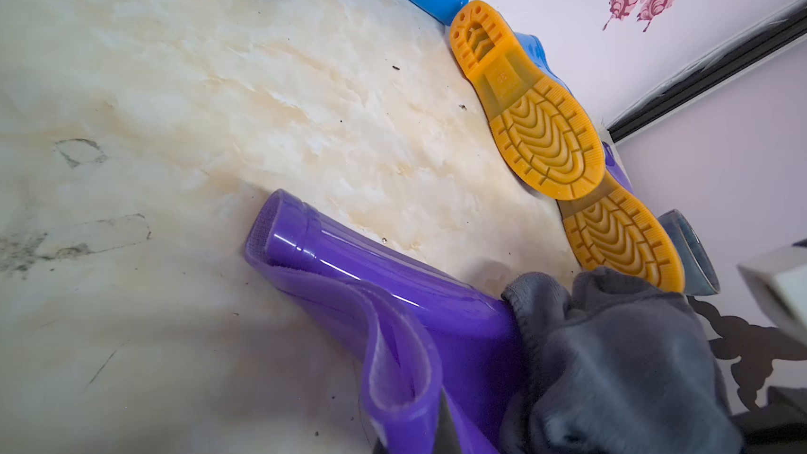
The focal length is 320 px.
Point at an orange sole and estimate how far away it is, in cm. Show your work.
Position in the image: (547, 138)
Edge pixels: (450, 27), (592, 190)
Apparent span = √((592 − 450)² + (190 − 27)²) = 216 px
True span ≈ 23.6 cm
Depth = focal length × true span / apparent span = 320 × 23.6 / 216 = 35.0 cm
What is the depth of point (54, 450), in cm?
9.4
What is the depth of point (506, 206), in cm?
32.3
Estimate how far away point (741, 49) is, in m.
0.668
